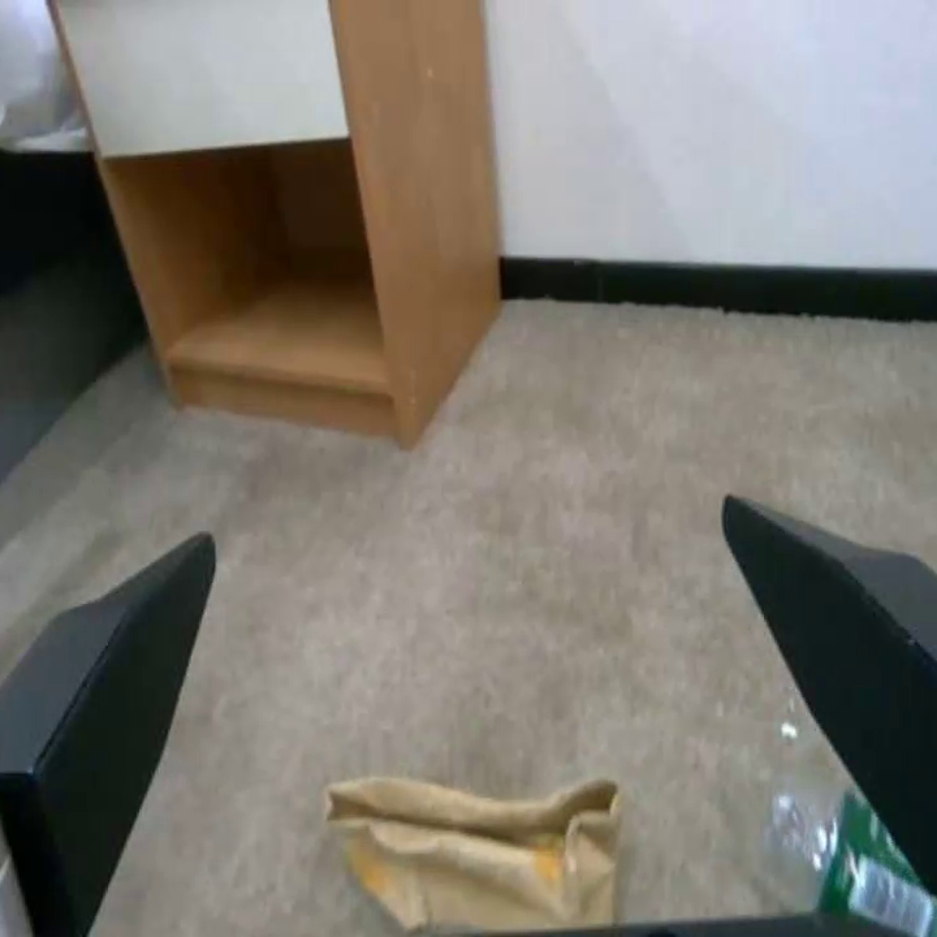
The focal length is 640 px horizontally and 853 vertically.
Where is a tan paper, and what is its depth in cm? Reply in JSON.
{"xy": [480, 851], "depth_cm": 39.6}
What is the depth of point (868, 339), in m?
0.765
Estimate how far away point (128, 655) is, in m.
0.094
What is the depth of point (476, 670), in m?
0.543
